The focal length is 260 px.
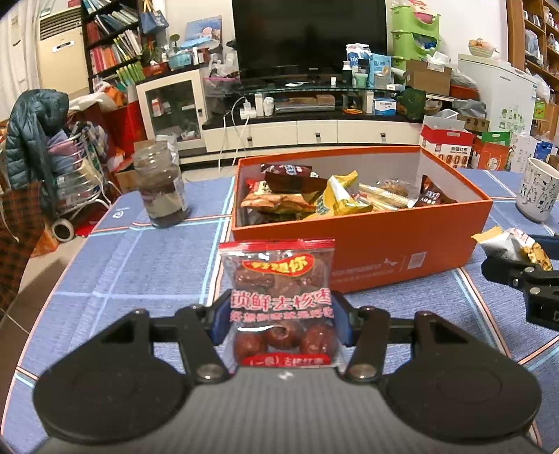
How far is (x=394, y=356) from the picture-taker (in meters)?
0.213

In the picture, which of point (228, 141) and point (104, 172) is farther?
point (228, 141)

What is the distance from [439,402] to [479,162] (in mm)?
1879

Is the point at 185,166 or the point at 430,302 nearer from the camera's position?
the point at 430,302

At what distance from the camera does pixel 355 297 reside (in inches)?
10.84

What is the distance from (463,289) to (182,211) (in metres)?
0.439

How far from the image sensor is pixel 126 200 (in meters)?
0.514

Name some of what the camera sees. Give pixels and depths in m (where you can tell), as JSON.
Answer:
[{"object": "red date packet", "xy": [281, 300], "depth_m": 0.136}, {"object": "orange box", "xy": [384, 258], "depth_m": 0.253}, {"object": "glass jar", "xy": [162, 189]}, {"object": "blue checked worktop", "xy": [147, 258], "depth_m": 0.352}]

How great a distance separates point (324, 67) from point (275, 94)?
0.403m

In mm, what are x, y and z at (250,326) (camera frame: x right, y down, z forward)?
(-19, 48, 127)

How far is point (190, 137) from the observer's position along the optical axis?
1.604 m

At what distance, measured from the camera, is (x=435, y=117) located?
131.3cm

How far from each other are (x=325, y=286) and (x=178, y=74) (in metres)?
1.713

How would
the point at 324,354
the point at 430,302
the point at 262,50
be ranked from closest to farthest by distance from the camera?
1. the point at 324,354
2. the point at 430,302
3. the point at 262,50

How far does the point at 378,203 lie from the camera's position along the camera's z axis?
306 mm

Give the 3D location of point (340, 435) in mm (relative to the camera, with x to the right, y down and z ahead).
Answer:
(11, 41, 40)

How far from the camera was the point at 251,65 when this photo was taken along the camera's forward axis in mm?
1505

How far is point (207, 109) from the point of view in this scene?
150.0 cm
